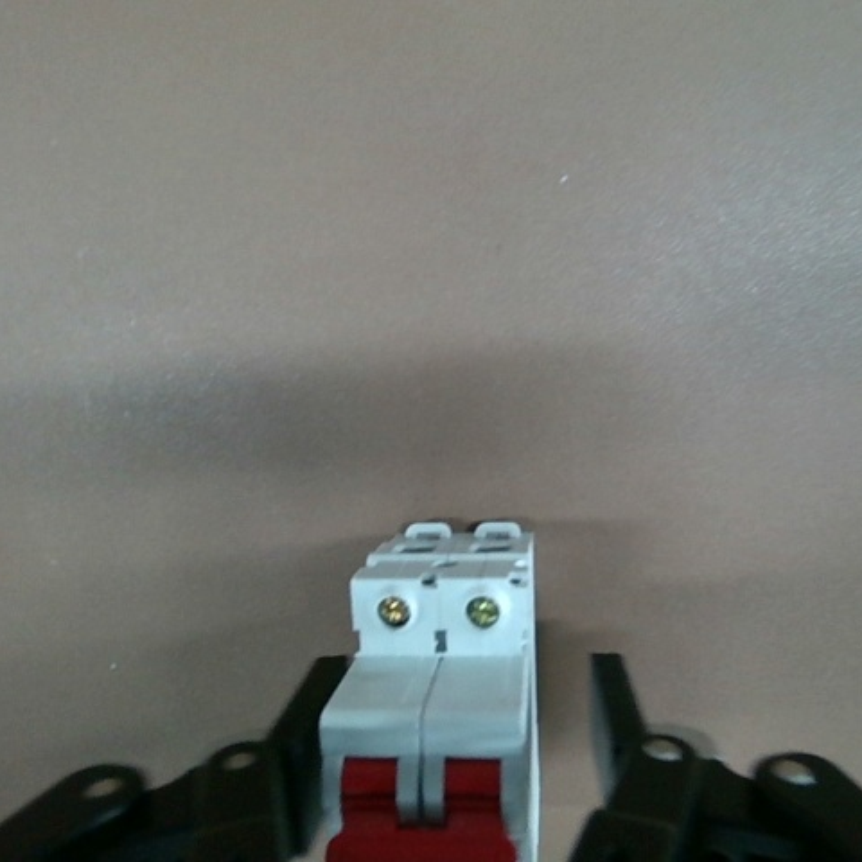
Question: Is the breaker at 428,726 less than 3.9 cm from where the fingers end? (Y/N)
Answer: N

